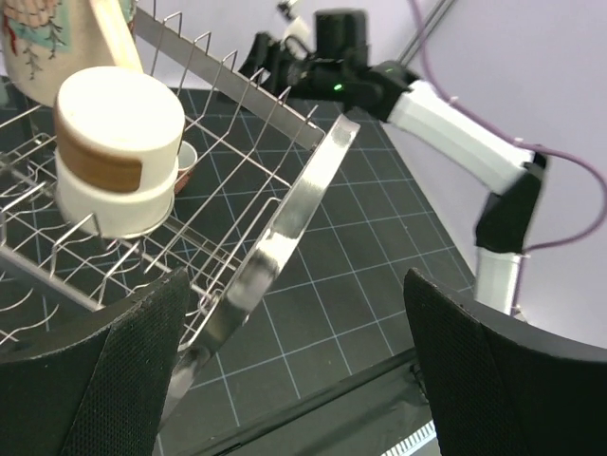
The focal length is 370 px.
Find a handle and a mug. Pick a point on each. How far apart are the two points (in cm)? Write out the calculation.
Handle: pixel (120, 59), depth ≈ 23.5 cm
Mug: pixel (53, 38), depth ≈ 23.8 cm
Offset across the image ≈ 4.7 cm
Depth offset = 23.8 - 23.5 = 0.3 cm
Total distance = sqrt(offset across the image^2 + depth offset^2) = sqrt(4.7^2 + 0.3^2) = 4.7 cm
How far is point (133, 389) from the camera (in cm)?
9.5
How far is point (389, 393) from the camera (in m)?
0.66
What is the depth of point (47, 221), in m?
0.53
